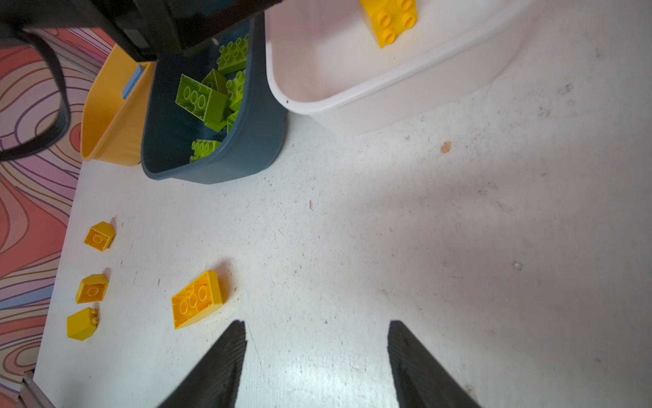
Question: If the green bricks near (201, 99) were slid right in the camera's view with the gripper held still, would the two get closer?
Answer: yes

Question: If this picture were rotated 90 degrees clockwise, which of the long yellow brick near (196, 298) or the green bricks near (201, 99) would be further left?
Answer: the long yellow brick

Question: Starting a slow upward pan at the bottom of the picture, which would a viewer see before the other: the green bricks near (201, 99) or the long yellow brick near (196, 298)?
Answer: the long yellow brick

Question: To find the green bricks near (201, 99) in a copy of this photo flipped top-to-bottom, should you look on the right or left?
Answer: left

